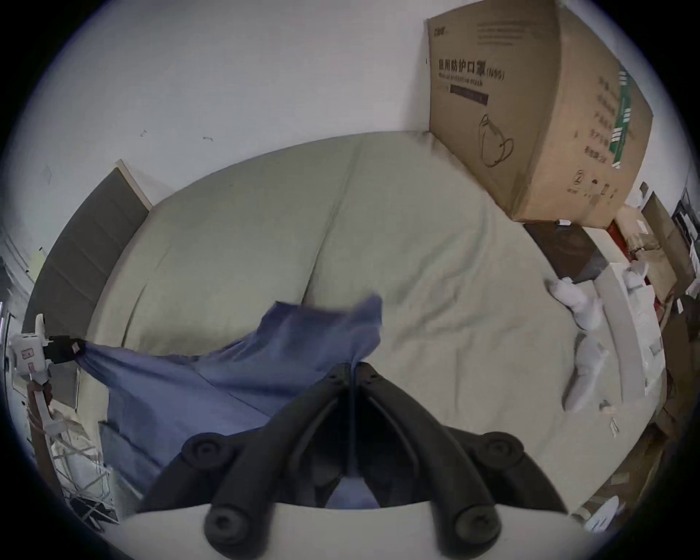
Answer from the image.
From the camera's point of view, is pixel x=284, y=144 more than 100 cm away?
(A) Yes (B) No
(B) No

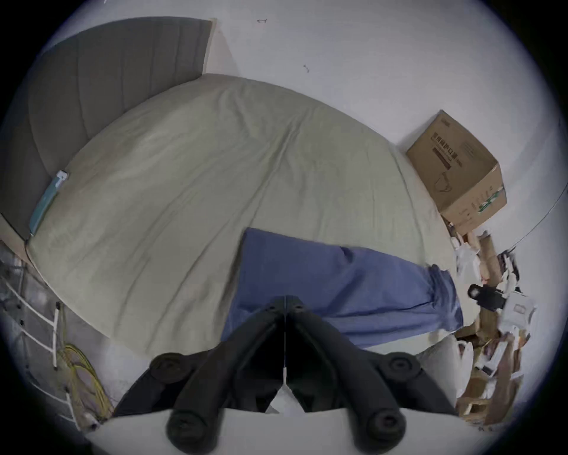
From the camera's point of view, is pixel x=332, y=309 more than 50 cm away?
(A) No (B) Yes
(A) No

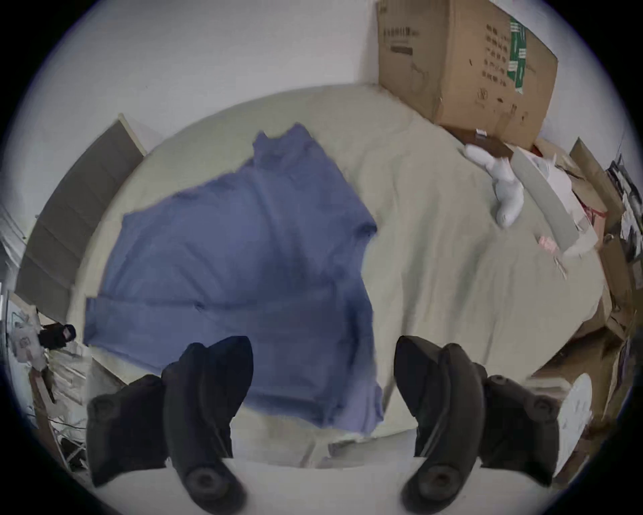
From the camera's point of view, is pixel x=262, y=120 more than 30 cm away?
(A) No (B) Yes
(B) Yes

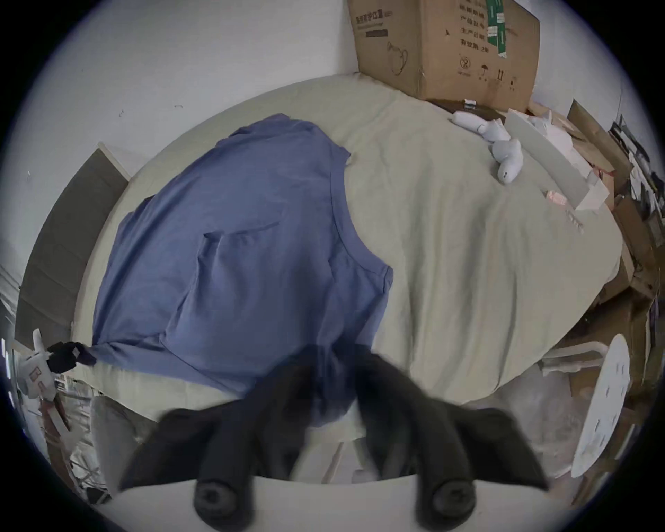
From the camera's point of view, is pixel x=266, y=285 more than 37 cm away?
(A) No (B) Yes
(A) No

